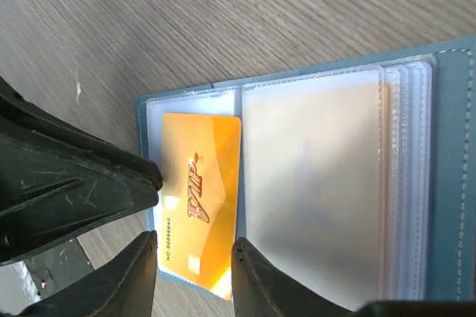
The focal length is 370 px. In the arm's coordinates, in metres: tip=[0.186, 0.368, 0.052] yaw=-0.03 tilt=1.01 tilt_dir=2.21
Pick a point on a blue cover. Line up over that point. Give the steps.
Blue cover: pixel (461, 59)
Spot straight below the gripper: (234, 231)
Offset right in the image ~ 0.079 m
Offset up in the image ~ 0.063 m
Image right, in the arm's axes = (cos(yaw), sin(yaw)) = (cos(-0.03), sin(-0.03)) = (1.000, -0.030)
Image up, in the arm's axes = (-sin(yaw), cos(yaw)) = (0.030, 1.000)
Move = offset right * image right + offset up * image up = 0.079 * (1.000, -0.030) + 0.063 * (0.030, 1.000) = (0.081, 0.061) m
Target = tip + move = (0.186, 0.368) + (0.081, 0.061) = (0.267, 0.429) m
Distance to move = sqrt(0.081**2 + 0.061**2) = 0.101 m
Already lined up (within 0.02 m)? 0.101 >= 0.02, so no
